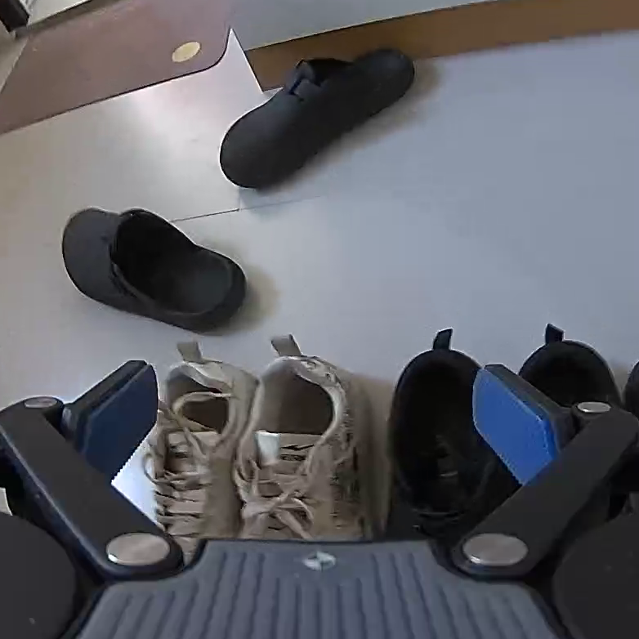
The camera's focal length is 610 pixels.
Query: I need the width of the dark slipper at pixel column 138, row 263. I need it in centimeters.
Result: The dark slipper at pixel column 138, row 263 is approximately 11.7 cm in width.
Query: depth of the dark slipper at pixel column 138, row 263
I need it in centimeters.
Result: Relative to the camera, the dark slipper at pixel column 138, row 263 sits at a depth of 71.6 cm.
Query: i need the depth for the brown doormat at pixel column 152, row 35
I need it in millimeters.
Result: The camera is separated from the brown doormat at pixel column 152, row 35 by 1145 mm.
